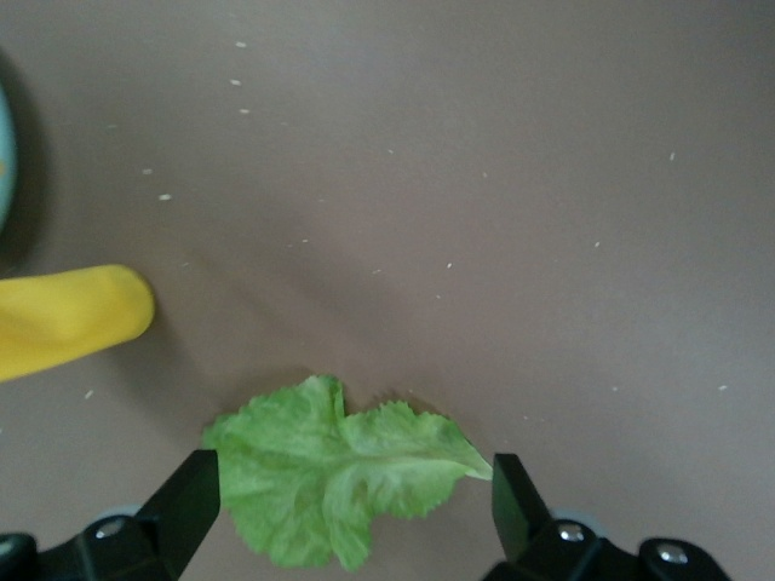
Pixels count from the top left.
From the current fingertip position, the yellow squeeze bottle at (61, 317) is reached by moving 0.144 metres left, 0.041 metres up and 0.061 metres forward.
From the current fingertip position, the lettuce leaf at (310, 471) is reached by moving 0.035 metres left, 0.058 metres down and 0.106 metres forward.
